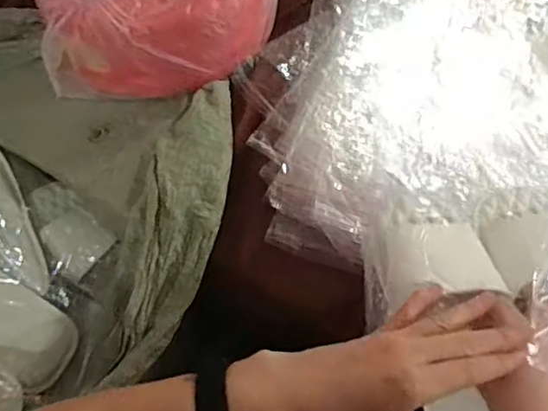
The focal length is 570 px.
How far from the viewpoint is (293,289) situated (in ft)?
1.947

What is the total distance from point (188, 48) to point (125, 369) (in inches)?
13.30

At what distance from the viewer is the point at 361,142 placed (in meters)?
0.621

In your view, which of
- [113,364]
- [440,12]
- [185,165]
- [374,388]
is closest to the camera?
[374,388]

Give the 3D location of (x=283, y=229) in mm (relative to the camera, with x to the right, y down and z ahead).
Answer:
(10, 24, 608)

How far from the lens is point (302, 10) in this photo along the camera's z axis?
77.5 centimetres

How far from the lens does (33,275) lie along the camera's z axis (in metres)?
0.629

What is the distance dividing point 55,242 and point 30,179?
3.54 inches

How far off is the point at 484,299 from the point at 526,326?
0.038m

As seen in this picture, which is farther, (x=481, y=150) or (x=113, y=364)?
(x=481, y=150)

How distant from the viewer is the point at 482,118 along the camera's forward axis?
25.81 inches

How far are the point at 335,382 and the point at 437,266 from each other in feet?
0.537

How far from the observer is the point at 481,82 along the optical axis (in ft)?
2.228

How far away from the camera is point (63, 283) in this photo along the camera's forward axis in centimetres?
64.9

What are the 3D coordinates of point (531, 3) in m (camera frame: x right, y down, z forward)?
(0.346, -0.271, 0.731)

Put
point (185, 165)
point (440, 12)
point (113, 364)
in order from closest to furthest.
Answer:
point (113, 364)
point (185, 165)
point (440, 12)

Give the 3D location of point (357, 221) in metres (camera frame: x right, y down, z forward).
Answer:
(0.086, 0.015, 0.580)

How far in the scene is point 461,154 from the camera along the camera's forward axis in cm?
63.4

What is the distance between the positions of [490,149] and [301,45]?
265 mm

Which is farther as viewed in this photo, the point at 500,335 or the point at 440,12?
the point at 440,12

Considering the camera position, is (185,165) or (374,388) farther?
(185,165)

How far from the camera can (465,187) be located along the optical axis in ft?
1.994

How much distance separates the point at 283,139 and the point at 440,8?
28.7cm
